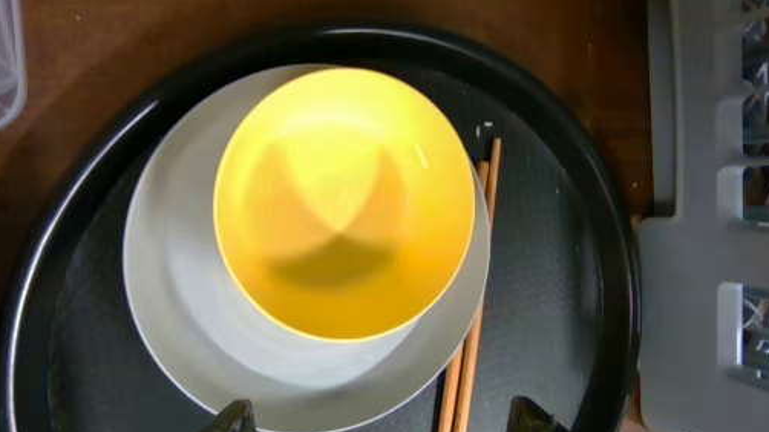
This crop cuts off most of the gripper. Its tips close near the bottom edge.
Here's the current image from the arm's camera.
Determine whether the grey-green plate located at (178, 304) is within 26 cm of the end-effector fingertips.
yes
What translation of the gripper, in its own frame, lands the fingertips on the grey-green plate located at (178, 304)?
left: 10.0 cm, down: 5.8 cm, forward: 13.4 cm
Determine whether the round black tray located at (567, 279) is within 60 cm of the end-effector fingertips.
yes
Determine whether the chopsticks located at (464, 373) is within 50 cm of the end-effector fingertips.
yes
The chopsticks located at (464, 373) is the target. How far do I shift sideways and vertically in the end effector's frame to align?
right: 5.0 cm, down: 13.2 cm
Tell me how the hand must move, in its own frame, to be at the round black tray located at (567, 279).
right: 12.2 cm, down: 9.2 cm, forward: 22.0 cm
